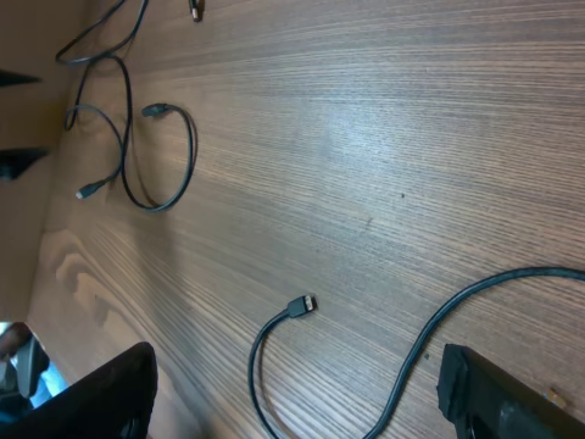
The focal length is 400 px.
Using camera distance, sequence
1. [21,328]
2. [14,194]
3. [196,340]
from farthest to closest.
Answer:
[21,328], [14,194], [196,340]

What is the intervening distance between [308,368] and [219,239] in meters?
0.172

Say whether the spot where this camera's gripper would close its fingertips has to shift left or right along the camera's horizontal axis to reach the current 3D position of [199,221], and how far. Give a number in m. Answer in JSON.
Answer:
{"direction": "left", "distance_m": 0.112}

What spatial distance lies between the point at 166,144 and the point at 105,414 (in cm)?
49.5

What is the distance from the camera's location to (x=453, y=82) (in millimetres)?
280

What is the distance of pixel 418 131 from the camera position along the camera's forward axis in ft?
0.966

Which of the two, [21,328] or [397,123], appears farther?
[21,328]

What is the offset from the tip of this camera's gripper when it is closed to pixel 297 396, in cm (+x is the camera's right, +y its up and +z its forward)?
(0.2, -12.2, 25.4)

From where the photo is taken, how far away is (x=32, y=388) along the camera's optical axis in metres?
1.091

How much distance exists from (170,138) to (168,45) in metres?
0.136

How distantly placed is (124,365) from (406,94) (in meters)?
0.285

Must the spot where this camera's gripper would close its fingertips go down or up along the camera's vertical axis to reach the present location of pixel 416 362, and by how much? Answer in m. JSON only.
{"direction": "down", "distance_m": 0.068}

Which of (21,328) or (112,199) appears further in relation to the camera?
(21,328)

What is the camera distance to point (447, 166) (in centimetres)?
27.8

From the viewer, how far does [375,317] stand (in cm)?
30.5

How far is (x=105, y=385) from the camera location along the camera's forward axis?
0.072 metres

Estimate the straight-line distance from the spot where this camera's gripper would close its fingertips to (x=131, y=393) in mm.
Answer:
38

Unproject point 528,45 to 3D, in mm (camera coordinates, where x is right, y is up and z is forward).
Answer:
(153, 113, 249)

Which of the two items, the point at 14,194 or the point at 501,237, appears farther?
the point at 14,194

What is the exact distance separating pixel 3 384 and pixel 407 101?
258.4 centimetres

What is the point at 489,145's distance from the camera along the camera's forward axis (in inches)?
10.24

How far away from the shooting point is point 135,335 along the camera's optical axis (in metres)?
0.539

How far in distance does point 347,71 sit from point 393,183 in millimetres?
112

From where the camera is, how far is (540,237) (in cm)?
23.6

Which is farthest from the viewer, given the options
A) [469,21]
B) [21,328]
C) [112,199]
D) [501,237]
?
[21,328]

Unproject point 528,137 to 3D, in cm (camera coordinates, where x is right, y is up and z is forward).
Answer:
(15.0, 5.2, 24.5)

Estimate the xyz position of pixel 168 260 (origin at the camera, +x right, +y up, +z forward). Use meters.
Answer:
(-0.155, -0.051, 0.501)
